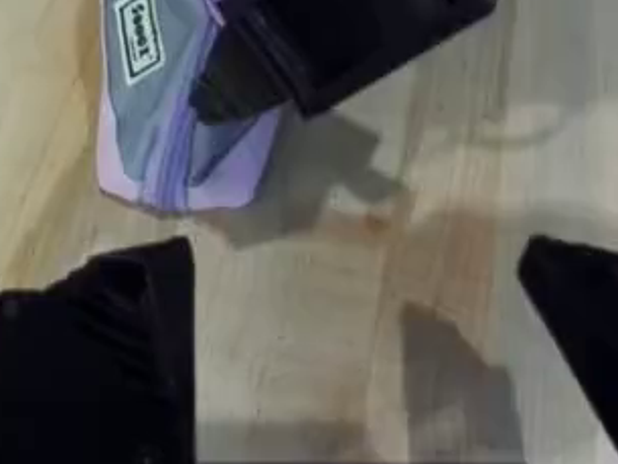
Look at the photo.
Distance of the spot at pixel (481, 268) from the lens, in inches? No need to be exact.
13 in or so.

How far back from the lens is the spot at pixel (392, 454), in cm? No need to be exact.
Around 30 cm.

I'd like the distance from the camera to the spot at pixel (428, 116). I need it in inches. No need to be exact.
About 14 in from the camera.

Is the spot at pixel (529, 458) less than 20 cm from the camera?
No.

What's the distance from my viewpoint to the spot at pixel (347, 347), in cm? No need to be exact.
Somewhere near 31 cm.

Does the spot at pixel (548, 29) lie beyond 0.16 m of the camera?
Yes.

